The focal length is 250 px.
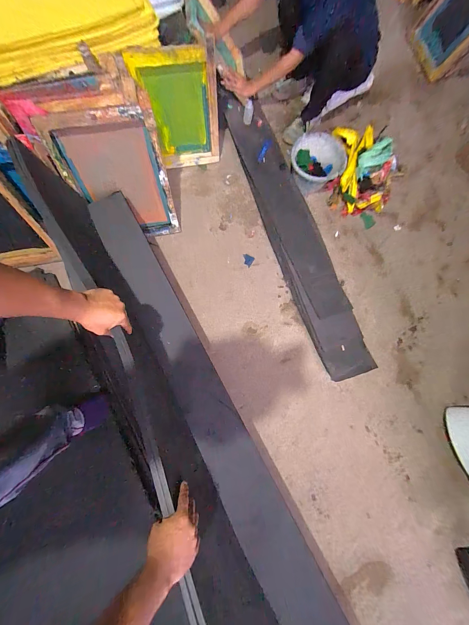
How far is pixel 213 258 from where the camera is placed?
3.669 feet

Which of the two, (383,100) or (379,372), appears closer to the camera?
(379,372)

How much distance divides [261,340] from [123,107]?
91.0cm

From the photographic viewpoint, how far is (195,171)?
115.5 cm

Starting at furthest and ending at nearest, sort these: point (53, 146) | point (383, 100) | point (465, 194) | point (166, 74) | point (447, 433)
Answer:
point (383, 100) → point (465, 194) → point (447, 433) → point (166, 74) → point (53, 146)

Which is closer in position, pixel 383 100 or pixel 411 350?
pixel 411 350

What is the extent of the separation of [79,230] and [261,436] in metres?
1.043

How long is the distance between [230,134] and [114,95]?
56.7cm

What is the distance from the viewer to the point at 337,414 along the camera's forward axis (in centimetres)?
100.3

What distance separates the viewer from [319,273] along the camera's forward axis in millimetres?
1099

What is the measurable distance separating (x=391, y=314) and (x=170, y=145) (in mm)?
1218

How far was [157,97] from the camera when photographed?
928mm

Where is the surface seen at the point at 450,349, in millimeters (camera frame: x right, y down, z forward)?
(943, 160, 1091)

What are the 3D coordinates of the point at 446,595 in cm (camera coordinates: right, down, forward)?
(77.4, 103.3, 91.1)

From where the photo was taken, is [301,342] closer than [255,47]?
Yes

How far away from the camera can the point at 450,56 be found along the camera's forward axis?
126.3 cm

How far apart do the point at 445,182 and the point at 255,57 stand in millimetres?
1158

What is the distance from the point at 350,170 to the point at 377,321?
663 millimetres

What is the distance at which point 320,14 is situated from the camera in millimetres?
923

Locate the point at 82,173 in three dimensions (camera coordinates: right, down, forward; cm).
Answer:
(-52.4, -47.7, 85.8)

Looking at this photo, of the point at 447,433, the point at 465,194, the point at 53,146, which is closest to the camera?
the point at 53,146

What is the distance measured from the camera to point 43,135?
29.85 inches

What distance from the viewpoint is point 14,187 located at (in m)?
0.779
